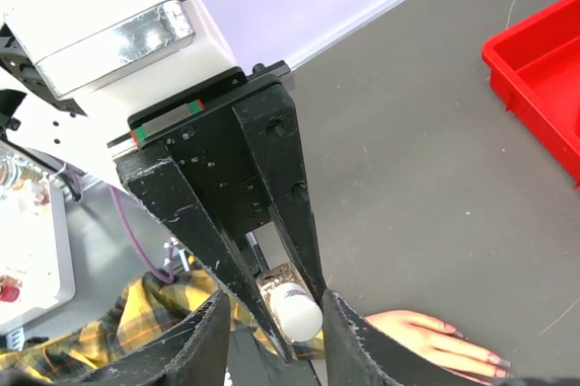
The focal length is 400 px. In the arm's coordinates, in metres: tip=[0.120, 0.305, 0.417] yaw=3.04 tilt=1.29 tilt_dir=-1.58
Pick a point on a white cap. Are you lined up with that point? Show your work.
White cap: pixel (299, 315)
Going straight down, the gripper lands at: (294, 311)
Gap right in the picture ≈ 0.001 m
Gap up in the picture ≈ -0.002 m
Picture right, in the arm's axes = (cos(yaw), sin(yaw)) = (cos(3.04), sin(3.04)) = (-0.995, 0.101)
Picture up, in the arm's axes = (-sin(yaw), cos(yaw)) = (-0.101, -0.995)
Move = gap right × picture right + gap up × picture up = 0.001 × (-0.995, 0.101) + (-0.002) × (-0.101, -0.995) = (-0.001, 0.002) m
Target = tip + move = (0.120, 0.305) + (-0.001, 0.002) = (0.119, 0.307) m
Distance to move = √((-0.001)² + 0.002²) = 0.002 m
Lined up (within 0.02 m)? 0.002 < 0.02, so yes
